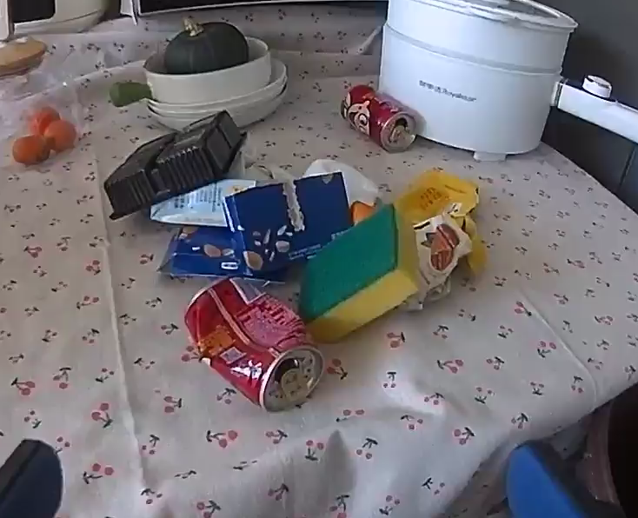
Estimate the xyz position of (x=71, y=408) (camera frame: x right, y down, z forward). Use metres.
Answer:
(-0.155, 0.093, 0.301)

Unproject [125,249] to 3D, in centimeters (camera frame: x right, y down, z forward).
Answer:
(-16.1, -0.9, 42.8)

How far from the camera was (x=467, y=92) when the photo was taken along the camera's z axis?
0.541 m

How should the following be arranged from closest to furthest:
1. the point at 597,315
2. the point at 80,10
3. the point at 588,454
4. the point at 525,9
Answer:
the point at 588,454 < the point at 597,315 < the point at 525,9 < the point at 80,10

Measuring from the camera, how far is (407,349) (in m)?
0.342

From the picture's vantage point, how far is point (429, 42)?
53.4 cm

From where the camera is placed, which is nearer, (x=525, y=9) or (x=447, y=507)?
(x=447, y=507)

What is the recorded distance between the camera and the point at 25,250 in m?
0.419

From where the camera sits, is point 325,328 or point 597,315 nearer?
point 325,328

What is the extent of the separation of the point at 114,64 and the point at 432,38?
1.344 ft

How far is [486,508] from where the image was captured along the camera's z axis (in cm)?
37.6

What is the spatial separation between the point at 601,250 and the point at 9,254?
54.6 cm

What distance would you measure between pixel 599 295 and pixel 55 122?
0.590 metres

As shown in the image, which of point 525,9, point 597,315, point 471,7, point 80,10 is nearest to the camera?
point 597,315

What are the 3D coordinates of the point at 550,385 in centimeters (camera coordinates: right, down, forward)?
(15.4, 8.1, 32.3)

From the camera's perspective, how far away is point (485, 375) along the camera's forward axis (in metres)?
0.328

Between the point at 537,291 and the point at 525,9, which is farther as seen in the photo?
the point at 525,9

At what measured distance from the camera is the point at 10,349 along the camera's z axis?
1.089 feet

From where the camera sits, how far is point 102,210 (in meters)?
0.470

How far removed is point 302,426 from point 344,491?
47mm

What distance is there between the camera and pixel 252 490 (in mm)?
264

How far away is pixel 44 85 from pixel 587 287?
65.9cm

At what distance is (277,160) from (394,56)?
18.9 cm
